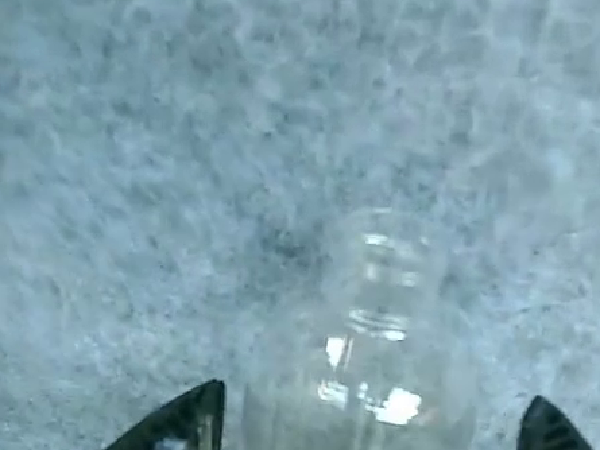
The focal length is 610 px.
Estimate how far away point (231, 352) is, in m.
0.132
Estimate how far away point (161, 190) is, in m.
0.115
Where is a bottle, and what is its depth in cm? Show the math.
Position in the image: (359, 425)
Edge pixels: (245, 404), (472, 420)
Size in the image = sqrt((472 - 245)^2 + (420 - 404)^2) = 228 px
True size ≈ 4.9 cm
Depth = focal length * true size / size in the image = 610 * 4.9 / 228 = 13.1 cm
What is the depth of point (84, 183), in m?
0.116
